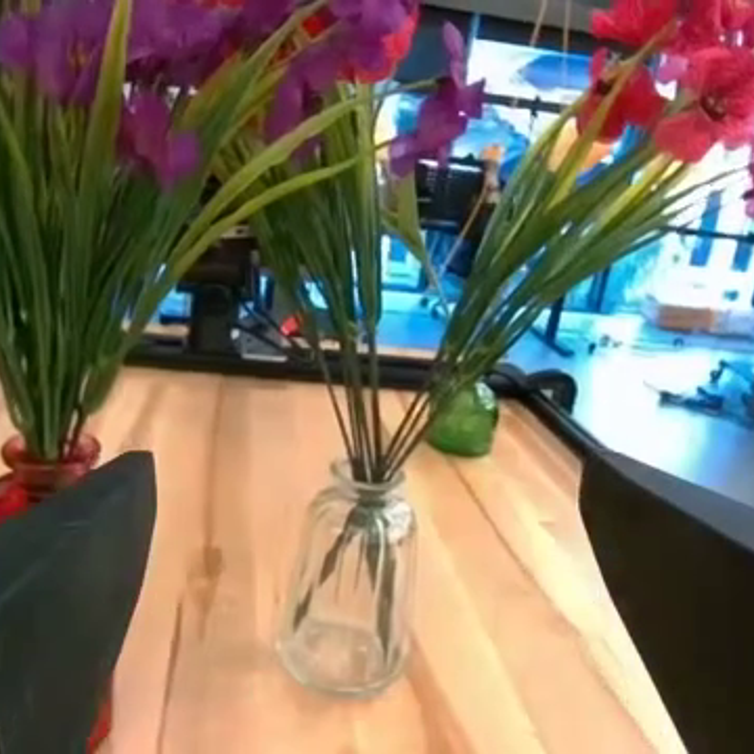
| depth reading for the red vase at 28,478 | 0.24 metres |
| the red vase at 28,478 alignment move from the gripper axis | 0.11 metres left, 0.06 metres down |
